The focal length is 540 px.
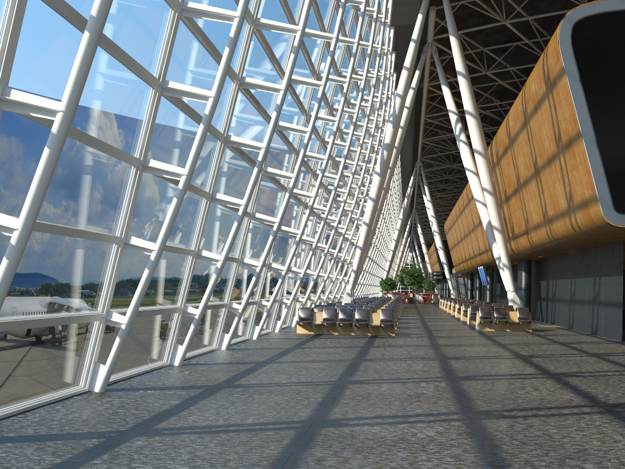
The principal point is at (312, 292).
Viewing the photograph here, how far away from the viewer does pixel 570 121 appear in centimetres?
1342

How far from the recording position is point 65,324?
22.4 feet

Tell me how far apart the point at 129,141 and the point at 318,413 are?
4400mm

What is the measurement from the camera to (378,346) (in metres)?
14.1

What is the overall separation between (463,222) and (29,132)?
3512cm

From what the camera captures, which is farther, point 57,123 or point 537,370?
point 537,370

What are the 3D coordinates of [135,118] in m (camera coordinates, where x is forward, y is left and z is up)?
(7.27, 2.39, 2.36)

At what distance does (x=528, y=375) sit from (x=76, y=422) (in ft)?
24.2

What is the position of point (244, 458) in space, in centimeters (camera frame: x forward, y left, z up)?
(476, 60, -147)

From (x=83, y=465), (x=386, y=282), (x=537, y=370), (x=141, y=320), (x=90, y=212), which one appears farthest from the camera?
(x=386, y=282)

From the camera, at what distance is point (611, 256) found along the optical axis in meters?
17.1

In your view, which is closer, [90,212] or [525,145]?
[90,212]

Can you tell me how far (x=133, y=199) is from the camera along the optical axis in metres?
7.62

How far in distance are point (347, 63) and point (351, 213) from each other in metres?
6.27

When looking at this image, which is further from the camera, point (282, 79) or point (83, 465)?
point (282, 79)

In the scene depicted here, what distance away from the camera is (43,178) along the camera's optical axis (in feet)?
15.8

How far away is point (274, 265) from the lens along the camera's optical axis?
15599 mm

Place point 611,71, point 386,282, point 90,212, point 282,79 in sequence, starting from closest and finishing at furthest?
point 90,212
point 282,79
point 611,71
point 386,282

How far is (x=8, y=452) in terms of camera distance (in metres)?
4.87

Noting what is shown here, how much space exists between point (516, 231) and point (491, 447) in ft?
62.0

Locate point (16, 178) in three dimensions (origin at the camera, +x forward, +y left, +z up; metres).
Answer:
(5.50, 3.02, 1.17)

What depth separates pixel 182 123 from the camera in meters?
8.56

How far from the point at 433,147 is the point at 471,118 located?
35907mm
